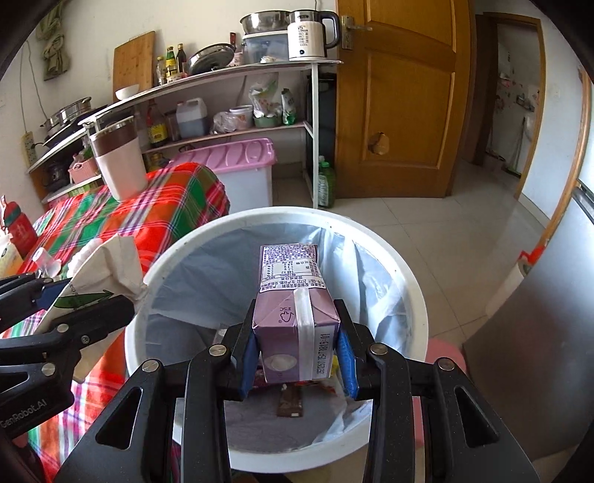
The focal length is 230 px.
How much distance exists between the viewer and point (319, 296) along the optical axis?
0.326 ft

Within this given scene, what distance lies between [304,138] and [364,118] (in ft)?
1.34

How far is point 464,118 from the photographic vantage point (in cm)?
85.8

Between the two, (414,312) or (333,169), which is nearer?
(414,312)

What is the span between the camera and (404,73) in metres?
0.74

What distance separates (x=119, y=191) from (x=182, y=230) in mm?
159

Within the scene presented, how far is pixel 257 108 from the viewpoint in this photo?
0.96 m

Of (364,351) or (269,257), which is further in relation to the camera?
(269,257)

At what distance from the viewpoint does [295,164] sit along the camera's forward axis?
1.34 m

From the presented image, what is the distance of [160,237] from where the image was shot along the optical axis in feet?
0.78

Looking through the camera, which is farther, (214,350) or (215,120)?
(215,120)

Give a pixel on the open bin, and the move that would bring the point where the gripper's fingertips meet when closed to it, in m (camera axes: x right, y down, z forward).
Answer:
(411, 294), offset (0.089, -0.003, 0.030)

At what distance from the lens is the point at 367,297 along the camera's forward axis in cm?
22.0

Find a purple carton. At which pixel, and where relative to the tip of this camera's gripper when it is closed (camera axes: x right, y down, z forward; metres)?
(294, 316), offset (-0.001, -0.009, -0.038)

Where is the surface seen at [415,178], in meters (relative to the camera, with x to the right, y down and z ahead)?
(0.692, -0.408, 1.138)

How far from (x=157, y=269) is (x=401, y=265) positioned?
8.67 inches

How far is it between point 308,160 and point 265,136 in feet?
0.94

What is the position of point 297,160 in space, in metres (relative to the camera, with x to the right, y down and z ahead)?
(0.014, -0.549, 1.328)

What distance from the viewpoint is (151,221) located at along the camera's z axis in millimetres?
253
